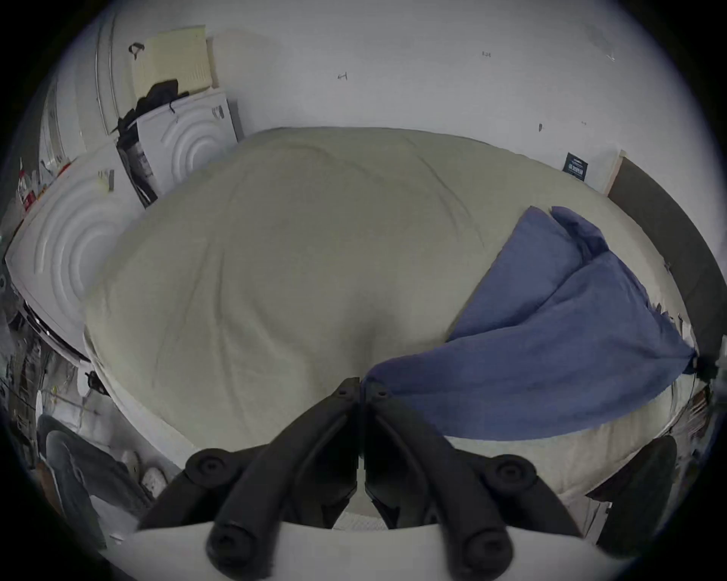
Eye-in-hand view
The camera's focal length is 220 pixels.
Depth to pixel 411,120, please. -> 77.9 centimeters or so.
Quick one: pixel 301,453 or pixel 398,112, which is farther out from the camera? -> Pixel 398,112 is the more distant one.
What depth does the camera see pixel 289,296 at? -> Somewhere near 21.6 centimeters.
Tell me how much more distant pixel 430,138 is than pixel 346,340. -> Pixel 430,138 sits 45.9 centimeters further back.
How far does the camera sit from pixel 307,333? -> I'd estimate 19.0 centimeters.
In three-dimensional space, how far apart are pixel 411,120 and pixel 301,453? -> Around 114.4 centimeters.
